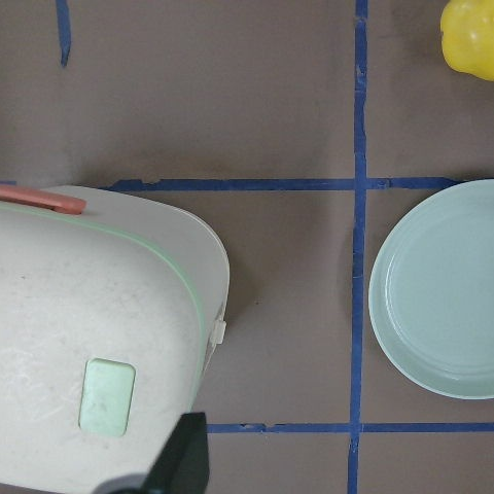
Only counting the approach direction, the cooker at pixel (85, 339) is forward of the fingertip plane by 9.3 centimetres.
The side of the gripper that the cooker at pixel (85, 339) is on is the left.
